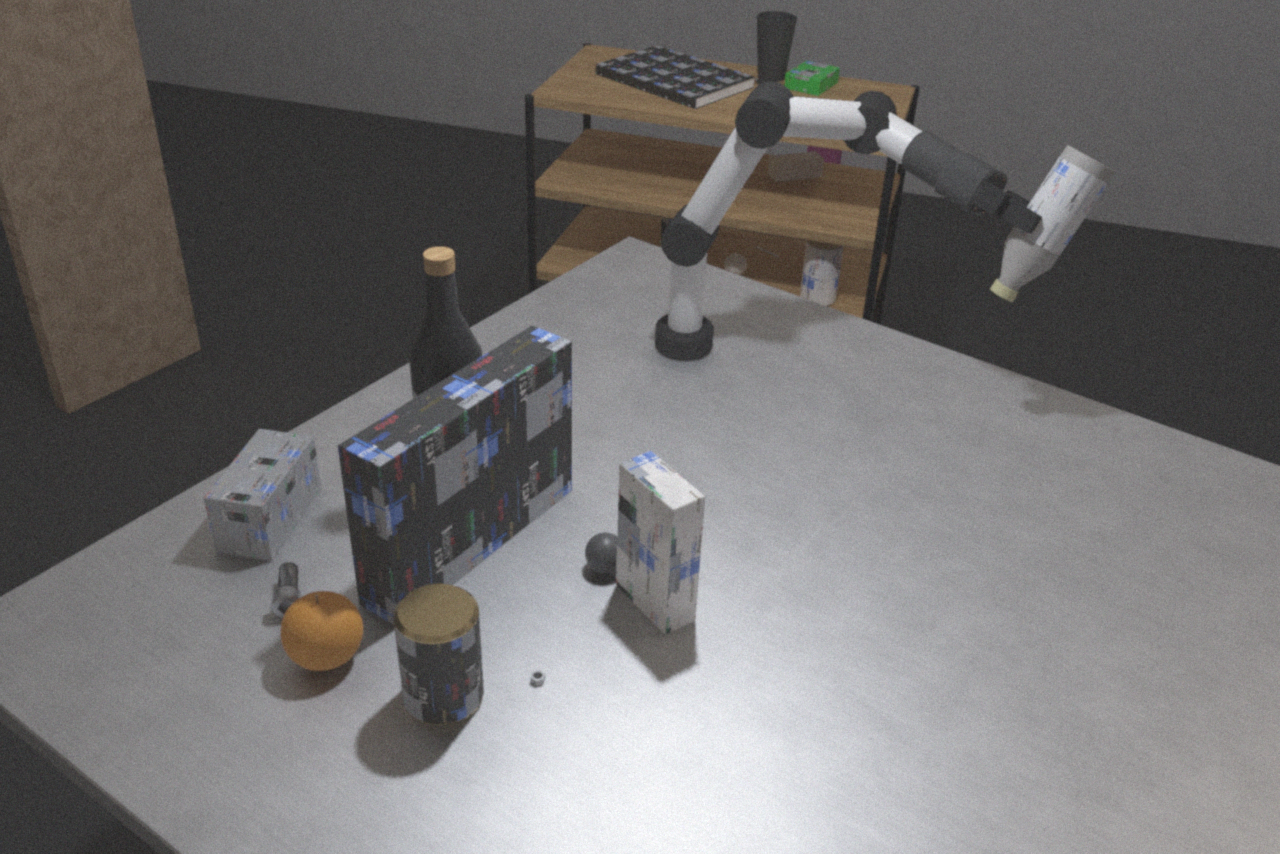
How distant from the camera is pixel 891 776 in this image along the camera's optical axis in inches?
41.81

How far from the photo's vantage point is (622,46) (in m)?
3.971

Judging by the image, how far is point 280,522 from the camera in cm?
127.1

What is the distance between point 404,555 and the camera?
1.157 metres

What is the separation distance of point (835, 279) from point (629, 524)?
1.134 metres

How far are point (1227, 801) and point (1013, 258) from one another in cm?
63.4

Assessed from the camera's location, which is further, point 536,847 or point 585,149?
point 585,149

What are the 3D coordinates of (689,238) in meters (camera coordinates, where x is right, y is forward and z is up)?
(0.062, 1.521, 0.236)

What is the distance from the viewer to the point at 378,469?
1083 mm

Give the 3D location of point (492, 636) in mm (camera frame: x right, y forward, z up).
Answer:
(-144, 1187, -205)

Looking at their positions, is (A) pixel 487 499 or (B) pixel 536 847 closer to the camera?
(B) pixel 536 847

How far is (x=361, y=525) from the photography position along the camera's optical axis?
1.144m

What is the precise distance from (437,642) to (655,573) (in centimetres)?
23.8

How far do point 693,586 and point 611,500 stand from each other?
216 mm

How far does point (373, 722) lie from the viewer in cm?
109.3

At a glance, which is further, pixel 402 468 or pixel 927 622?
pixel 927 622

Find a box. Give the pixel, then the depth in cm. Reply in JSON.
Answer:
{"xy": [263, 494], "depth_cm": 124.0}

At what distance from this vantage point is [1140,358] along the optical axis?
10.287 ft
